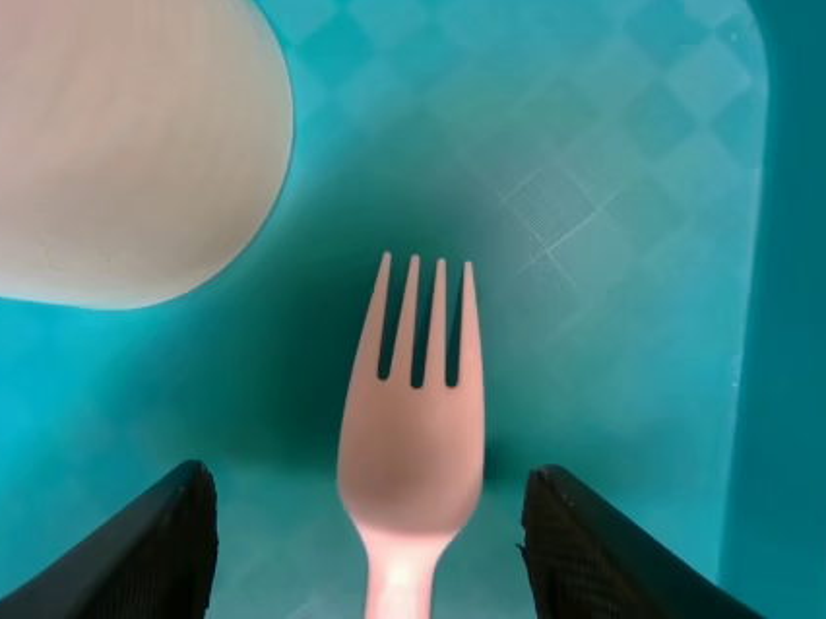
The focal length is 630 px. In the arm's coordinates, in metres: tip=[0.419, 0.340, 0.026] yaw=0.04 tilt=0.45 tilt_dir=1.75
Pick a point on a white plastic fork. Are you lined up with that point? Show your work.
White plastic fork: pixel (415, 427)
Where the gripper would land: (371, 477)
Gap right in the picture ≈ 0.007 m
Gap up in the picture ≈ 0.007 m
Picture right, in the arm's axes = (cos(yaw), sin(yaw)) = (cos(0.04), sin(0.04)) = (0.999, 0.040)
Picture up, in the arm's axes = (-sin(yaw), cos(yaw)) = (-0.040, 0.999)
Move = gap right · picture right + gap up · picture up = 0.007 · (0.999, 0.040) + 0.007 · (-0.040, 0.999) = (0.007, 0.007) m
Target = tip + move = (0.419, 0.340) + (0.007, 0.007) = (0.426, 0.347) m
Length of the move = √(0.007² + 0.007²) = 0.010 m
Lined up (within 0.02 m)? 0.010 < 0.02, so yes
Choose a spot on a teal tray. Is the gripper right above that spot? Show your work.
Teal tray: pixel (603, 96)
Where the gripper would land: (371, 477)
Gap right in the picture ≈ 0.044 m
Gap up in the picture ≈ 0.068 m
Picture right, in the arm's axes = (cos(yaw), sin(yaw)) = (cos(0.04), sin(0.04)) = (0.999, 0.040)
Picture up, in the arm's axes = (-sin(yaw), cos(yaw)) = (-0.040, 0.999)
Move = gap right · picture right + gap up · picture up = 0.044 · (0.999, 0.040) + 0.068 · (-0.040, 0.999) = (0.041, 0.070) m
Target = tip + move = (0.419, 0.340) + (0.041, 0.070) = (0.460, 0.410) m
Length of the move = √(0.041² + 0.070²) = 0.081 m
Lined up (within 0.02 m)? 0.081 ≥ 0.02, so no
